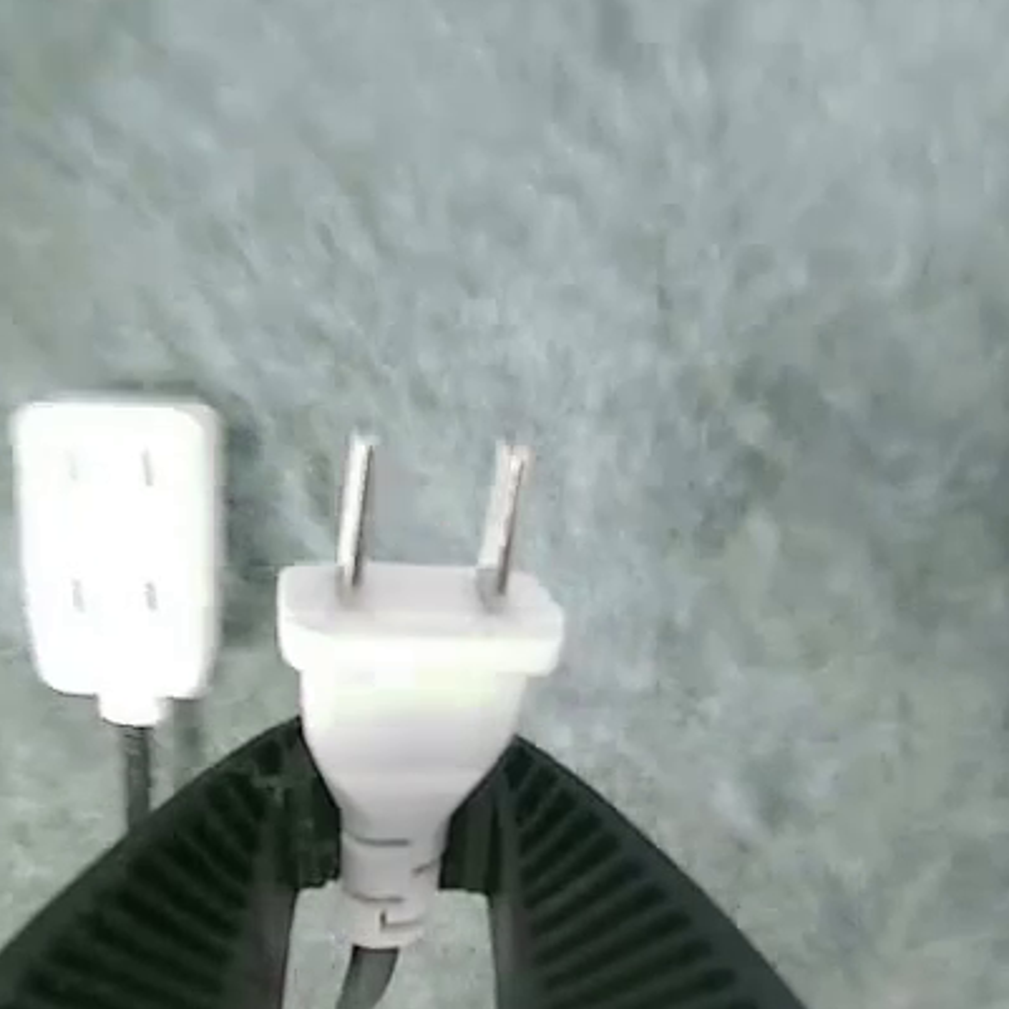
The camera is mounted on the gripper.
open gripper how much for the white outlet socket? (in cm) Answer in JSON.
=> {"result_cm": 3.2}
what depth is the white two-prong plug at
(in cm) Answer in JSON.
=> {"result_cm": 10.5}
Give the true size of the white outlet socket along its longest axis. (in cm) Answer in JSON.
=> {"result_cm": 5.8}
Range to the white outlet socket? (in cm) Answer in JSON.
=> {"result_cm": 19.1}
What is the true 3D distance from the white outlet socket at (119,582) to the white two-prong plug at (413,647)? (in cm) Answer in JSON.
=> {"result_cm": 10.1}
